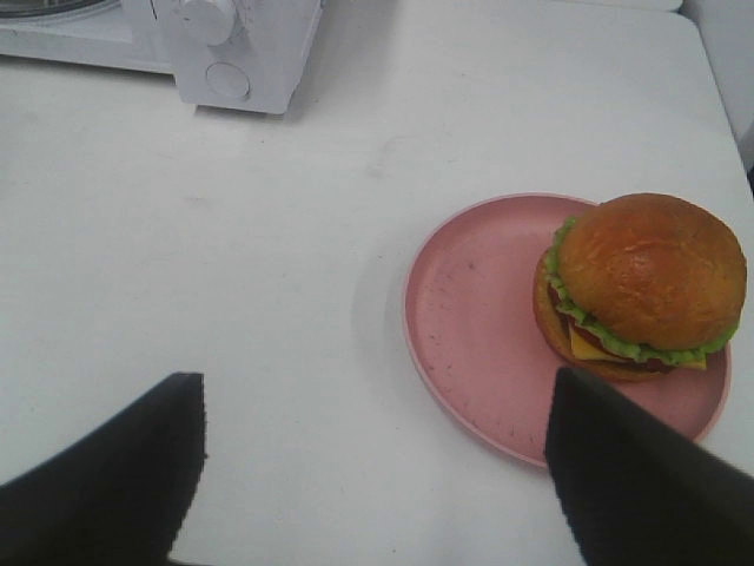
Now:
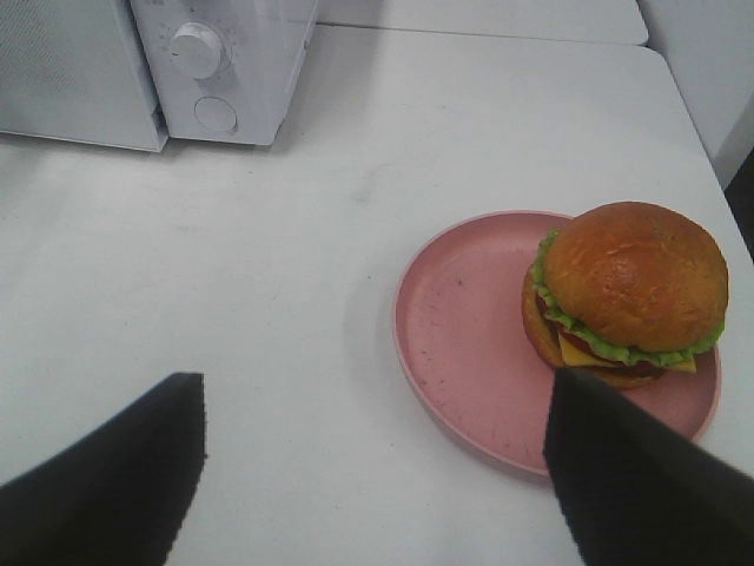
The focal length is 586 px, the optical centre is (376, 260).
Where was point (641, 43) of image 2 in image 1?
[674, 9]
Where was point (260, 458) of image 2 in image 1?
[268, 437]
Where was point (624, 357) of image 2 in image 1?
[635, 354]
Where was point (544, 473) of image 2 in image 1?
[546, 467]
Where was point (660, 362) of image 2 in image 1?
[670, 360]
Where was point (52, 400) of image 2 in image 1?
[64, 371]
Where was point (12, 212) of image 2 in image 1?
[22, 176]
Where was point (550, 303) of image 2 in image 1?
[563, 296]
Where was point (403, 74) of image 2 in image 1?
[422, 38]
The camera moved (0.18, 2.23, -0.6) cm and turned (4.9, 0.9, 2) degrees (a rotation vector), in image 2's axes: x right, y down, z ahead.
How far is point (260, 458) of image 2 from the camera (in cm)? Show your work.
Same point in image 1: (268, 437)
Lens distortion: small
With the camera's turn undone = (268, 437) rotated by (-4.9, -0.9, -2) degrees = (262, 498)
Parallax in y = 498 - 458 = 40 px
Pixels from centre = 498 - 260 = 238 px
Depth = (focal length * move down - pixels from centre * move ahead) / parallax = (586 * 2.23 - 238 * (-0.6)) / 40 = (1306.78 - (-142.8)) / 40 = 1449.58 / 40 = 36.2 cm
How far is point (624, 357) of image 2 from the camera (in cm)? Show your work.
Same point in image 1: (635, 354)
Lens distortion: small
With the camera's turn undone = (635, 354) rotated by (-4.9, -0.9, -2) degrees = (632, 396)
Parallax in y = 396 - 357 = 39 px
Pixels from centre = 396 - 260 = 136 px
Depth = (focal length * move down - pixels from centre * move ahead) / parallax = (586 * 2.23 - 136 * (-0.6)) / 39 = (1306.78 - (-81.6)) / 39 = 1388.38 / 39 = 35.6 cm
